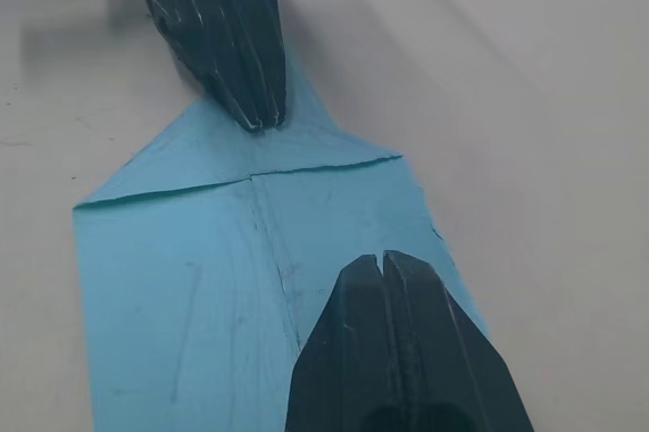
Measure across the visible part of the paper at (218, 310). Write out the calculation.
Real size: about 9.7 cm
Edge pixels: (93, 408), (407, 165)
Size in pixels = sqrt((407 - 93)^2 + (408 - 165)^2) = 397 px
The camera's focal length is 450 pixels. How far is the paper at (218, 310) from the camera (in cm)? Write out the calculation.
Distance = focal length * real size / size in pixels = 450 * 9.7 / 397 = 11.0 cm
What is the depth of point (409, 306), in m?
0.07
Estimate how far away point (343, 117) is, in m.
0.14
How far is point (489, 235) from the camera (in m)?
0.12
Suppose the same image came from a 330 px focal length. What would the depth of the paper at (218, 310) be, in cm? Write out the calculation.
Distance = focal length * real size / size in pixels = 330 * 9.7 / 397 = 8.1 cm
